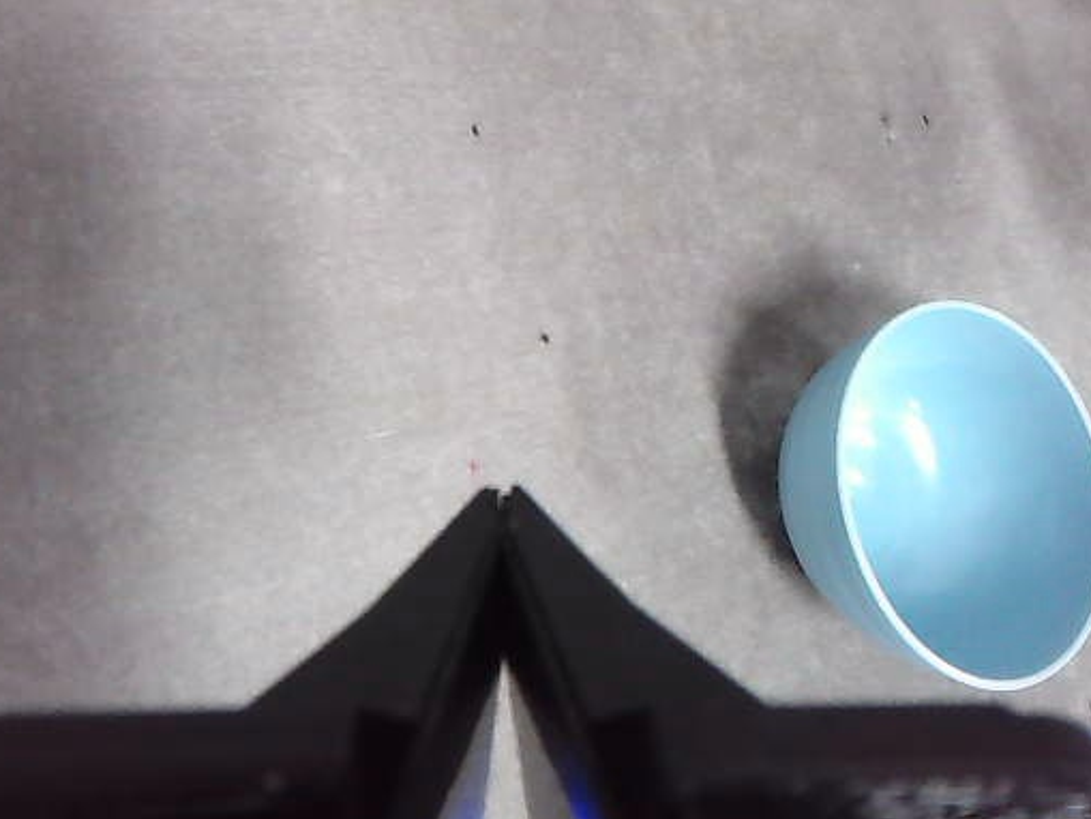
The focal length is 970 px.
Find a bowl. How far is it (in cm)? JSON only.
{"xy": [957, 494], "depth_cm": 36.7}
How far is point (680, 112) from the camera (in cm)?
36.4
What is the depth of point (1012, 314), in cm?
42.1
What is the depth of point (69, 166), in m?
0.27
